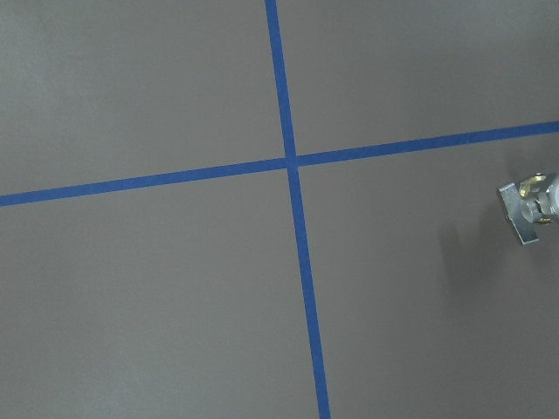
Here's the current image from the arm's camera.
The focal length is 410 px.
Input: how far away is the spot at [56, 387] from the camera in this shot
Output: 37.7 cm
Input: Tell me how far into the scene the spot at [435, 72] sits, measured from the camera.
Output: 37.1 cm
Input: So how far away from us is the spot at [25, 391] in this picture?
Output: 37.8 cm
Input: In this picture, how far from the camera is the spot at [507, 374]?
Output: 36.7 cm
